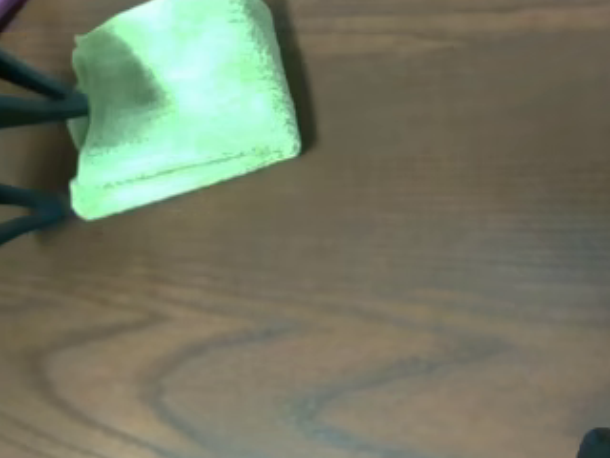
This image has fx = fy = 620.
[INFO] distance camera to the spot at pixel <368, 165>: 36.6 cm
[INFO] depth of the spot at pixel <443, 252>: 33.0 cm
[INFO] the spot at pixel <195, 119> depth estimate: 37.8 cm
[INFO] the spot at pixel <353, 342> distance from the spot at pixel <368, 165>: 10.5 cm
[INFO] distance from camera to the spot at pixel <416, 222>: 34.2 cm
